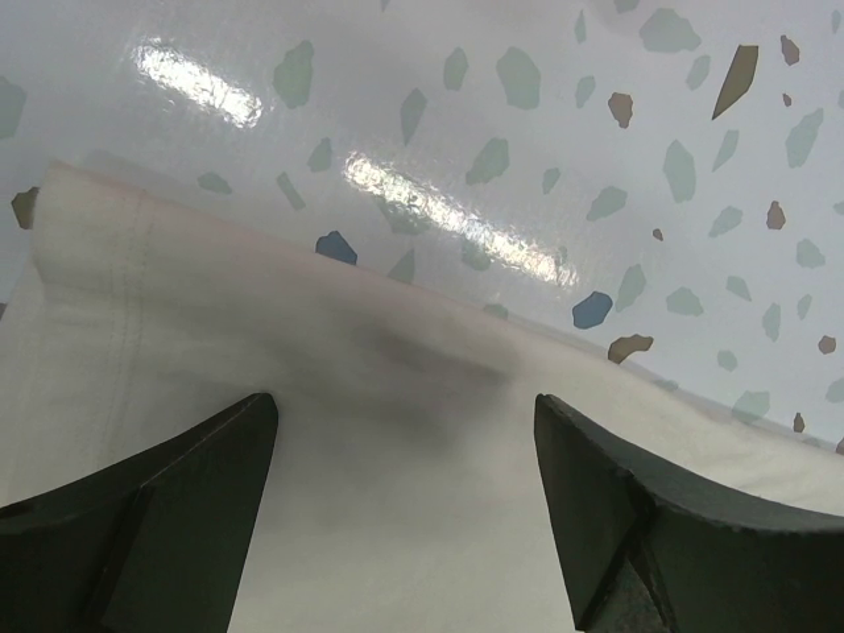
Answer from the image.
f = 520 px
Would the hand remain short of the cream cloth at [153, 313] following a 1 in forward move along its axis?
No.
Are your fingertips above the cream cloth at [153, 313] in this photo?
No.
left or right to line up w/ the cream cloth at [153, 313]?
Left.
